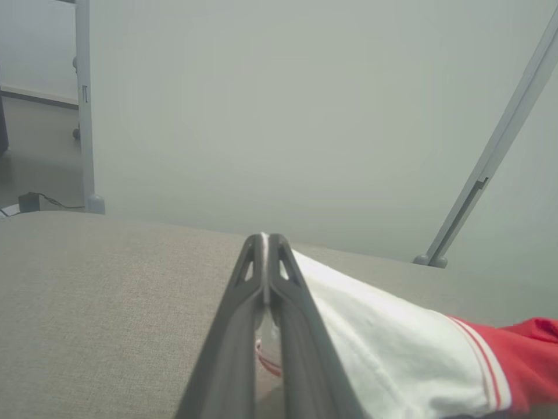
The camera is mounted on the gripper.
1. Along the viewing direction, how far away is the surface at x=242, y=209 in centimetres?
About 76.4 cm
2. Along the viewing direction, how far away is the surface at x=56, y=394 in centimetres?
About 19.4 cm
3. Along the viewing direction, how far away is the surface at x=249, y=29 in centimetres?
About 58.9 cm
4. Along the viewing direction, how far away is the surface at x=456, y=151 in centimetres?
About 72.8 cm
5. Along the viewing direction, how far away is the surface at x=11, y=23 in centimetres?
About 214.5 cm
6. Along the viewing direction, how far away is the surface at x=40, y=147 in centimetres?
About 154.4 cm
